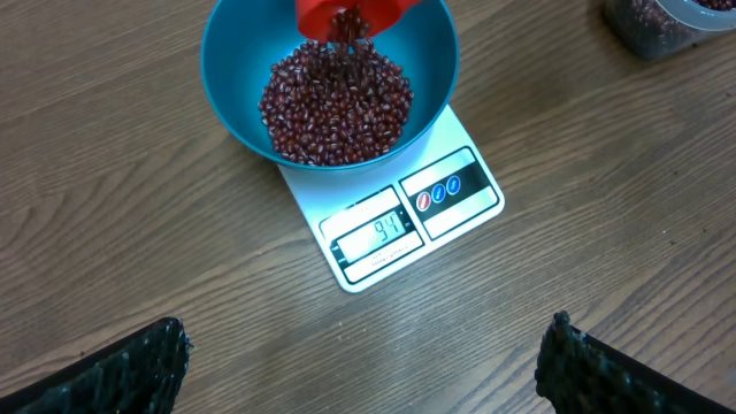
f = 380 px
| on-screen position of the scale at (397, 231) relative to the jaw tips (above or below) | above |
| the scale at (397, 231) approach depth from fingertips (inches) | 7.5 |
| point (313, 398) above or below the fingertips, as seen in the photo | below |
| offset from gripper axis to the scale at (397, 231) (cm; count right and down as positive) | [2.2, 7.7] |
